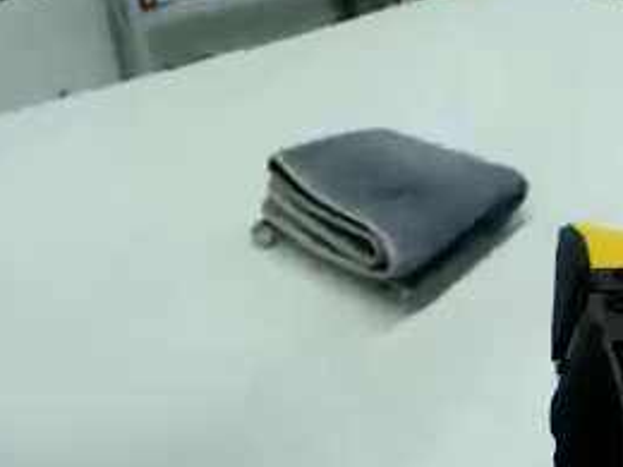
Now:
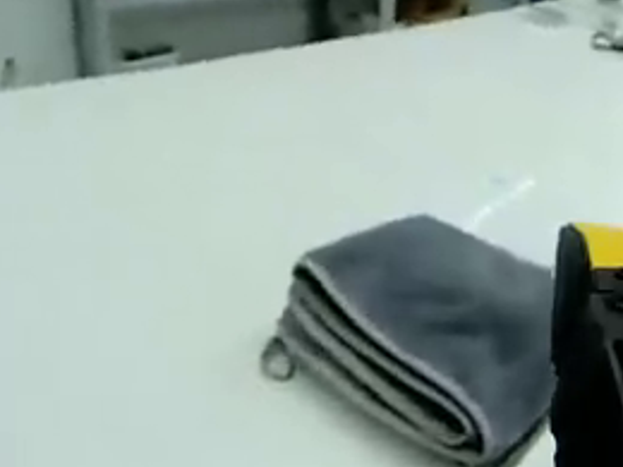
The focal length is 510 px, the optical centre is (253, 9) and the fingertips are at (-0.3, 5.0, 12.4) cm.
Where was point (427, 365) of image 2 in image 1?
[358, 214]
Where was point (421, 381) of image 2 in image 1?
[354, 225]
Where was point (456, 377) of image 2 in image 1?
[378, 219]
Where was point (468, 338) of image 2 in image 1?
[394, 197]
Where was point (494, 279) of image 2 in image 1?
[417, 155]
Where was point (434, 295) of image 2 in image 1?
[371, 170]
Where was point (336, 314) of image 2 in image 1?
[297, 191]
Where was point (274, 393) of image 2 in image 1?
[261, 257]
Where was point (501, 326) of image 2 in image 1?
[418, 186]
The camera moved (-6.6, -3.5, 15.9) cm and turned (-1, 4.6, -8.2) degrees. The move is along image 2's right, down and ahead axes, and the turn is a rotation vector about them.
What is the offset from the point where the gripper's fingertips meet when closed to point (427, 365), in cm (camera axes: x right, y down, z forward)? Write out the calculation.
Match in image 1: (358, 214)
Lens distortion: too large to triangulate
Estimated depth ≈ 21.3 cm
Right of the camera ≈ 9.4 cm
Down from the camera ≈ 19.1 cm
Offset = (right, down, depth) − fingertips = (9.4, 19.1, 21.3) − (-0.3, 5.0, 12.4) = (9.7, 14.1, 8.9) cm
Would the fingertips close on that exact spot? no
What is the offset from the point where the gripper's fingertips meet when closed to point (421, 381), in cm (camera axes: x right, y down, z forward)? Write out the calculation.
Match in image 1: (354, 225)
Lens distortion: too large to triangulate
Estimated depth ≈ 20.7 cm
Right of the camera ≈ 9.0 cm
Down from the camera ≈ 19.8 cm
Offset = (right, down, depth) − fingertips = (9.0, 19.8, 20.7) − (-0.3, 5.0, 12.4) = (9.3, 14.8, 8.3) cm
Would the fingertips close on that exact spot? no
